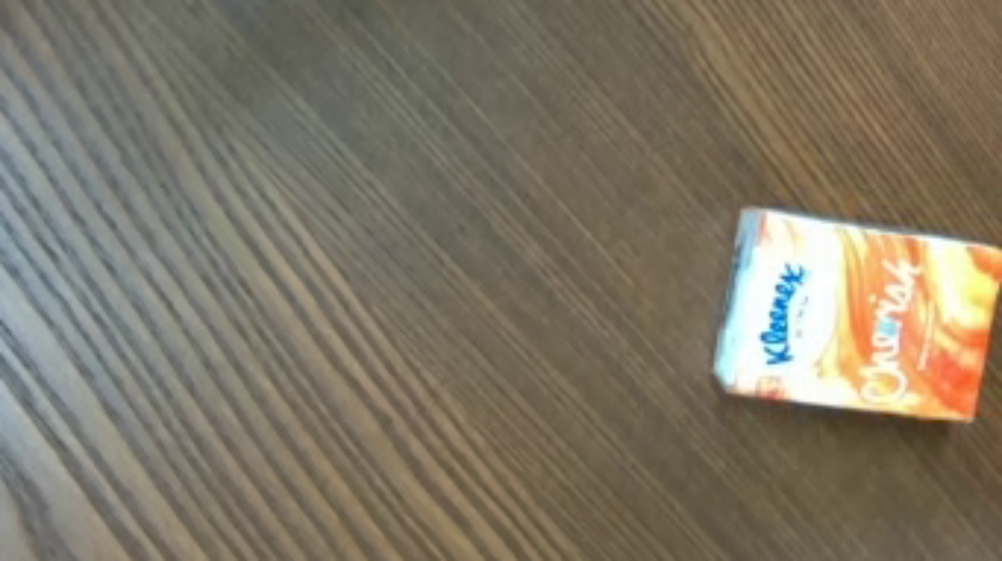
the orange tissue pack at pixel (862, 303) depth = 263 mm.
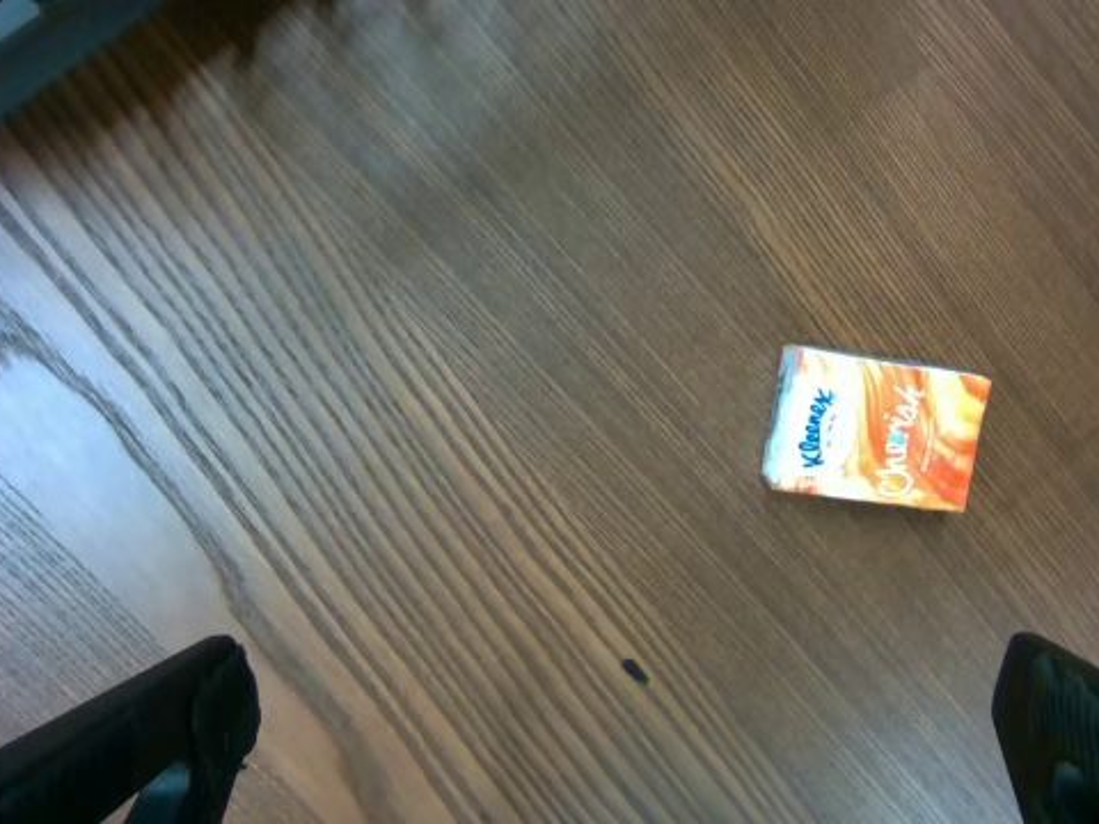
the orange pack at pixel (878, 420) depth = 266 mm.
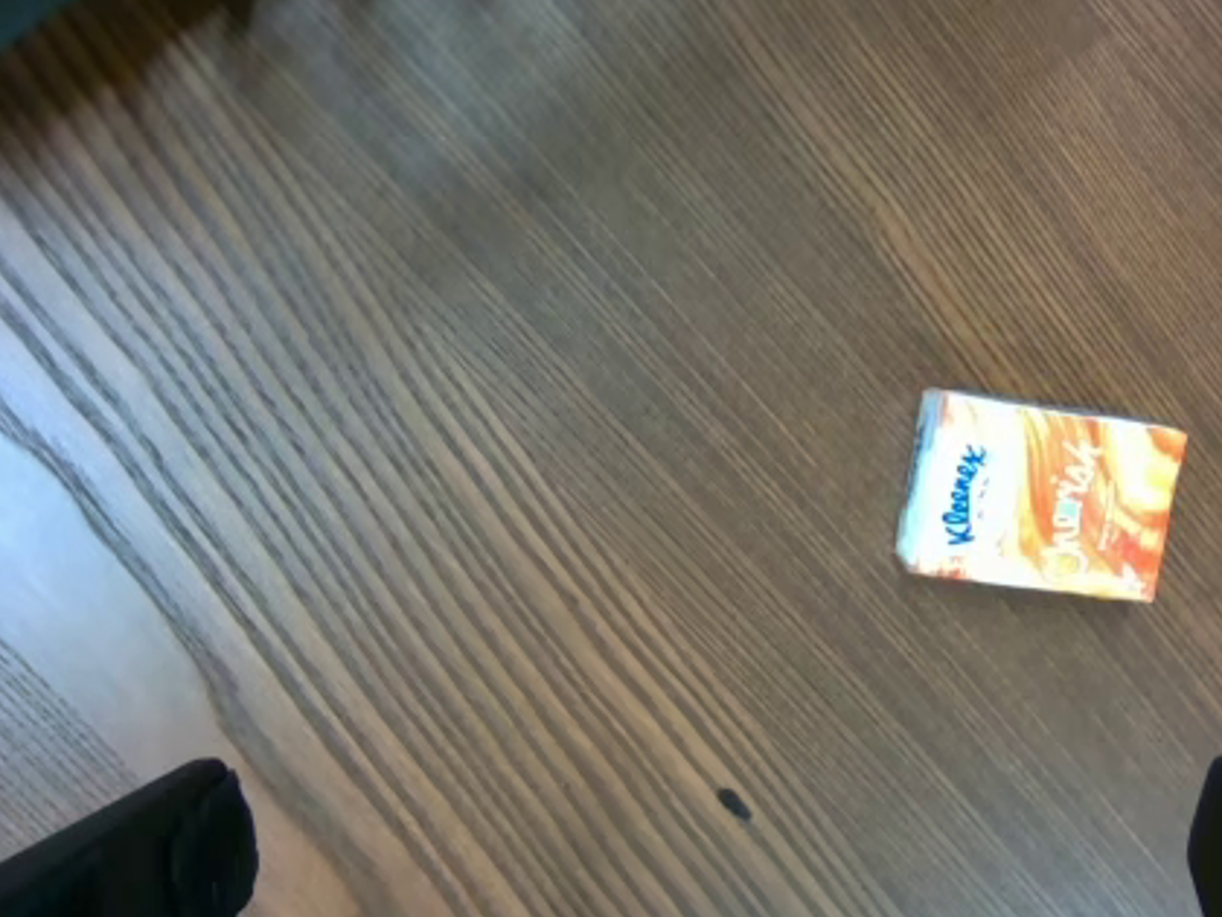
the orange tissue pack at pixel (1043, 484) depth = 263 mm.
